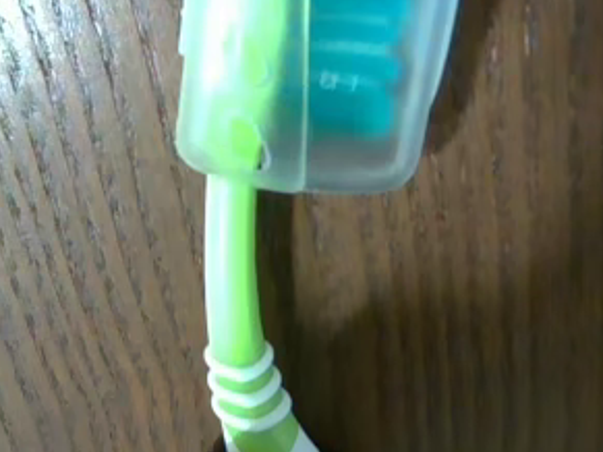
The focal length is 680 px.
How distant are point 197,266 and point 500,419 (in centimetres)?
4.6

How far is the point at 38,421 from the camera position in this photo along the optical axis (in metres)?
0.091

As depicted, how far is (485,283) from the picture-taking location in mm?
84

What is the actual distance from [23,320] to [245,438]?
1.28 inches

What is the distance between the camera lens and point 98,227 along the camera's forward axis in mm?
80

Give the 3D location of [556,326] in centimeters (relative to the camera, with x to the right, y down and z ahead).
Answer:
(3.2, 1.3, 8.7)

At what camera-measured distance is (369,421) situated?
0.300 ft

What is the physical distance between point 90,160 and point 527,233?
0.052 m

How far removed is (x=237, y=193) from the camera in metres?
0.076

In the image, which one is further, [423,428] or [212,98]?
[423,428]

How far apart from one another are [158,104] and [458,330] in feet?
0.152

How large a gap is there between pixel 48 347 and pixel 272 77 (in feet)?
0.157

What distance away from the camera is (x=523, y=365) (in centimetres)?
8.9

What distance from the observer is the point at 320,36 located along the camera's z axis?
6.5cm

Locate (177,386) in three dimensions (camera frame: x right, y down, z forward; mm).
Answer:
(-17, 22, 89)

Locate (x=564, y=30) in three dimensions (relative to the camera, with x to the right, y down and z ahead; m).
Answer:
(0.028, -0.021, 0.074)

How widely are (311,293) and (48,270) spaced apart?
1.30 inches

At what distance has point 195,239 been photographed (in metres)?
0.081

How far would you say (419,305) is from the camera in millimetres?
85
